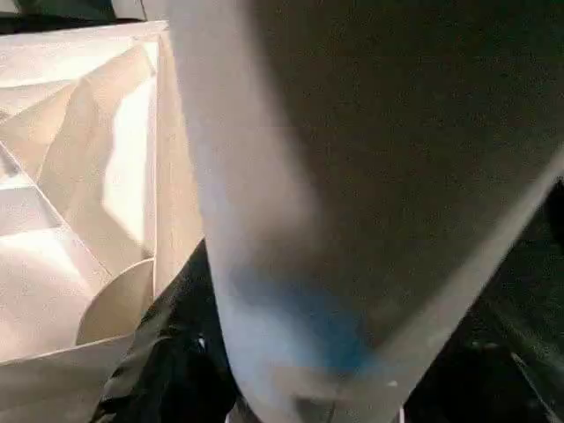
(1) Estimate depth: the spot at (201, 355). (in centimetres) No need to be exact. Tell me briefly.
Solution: Around 7cm.
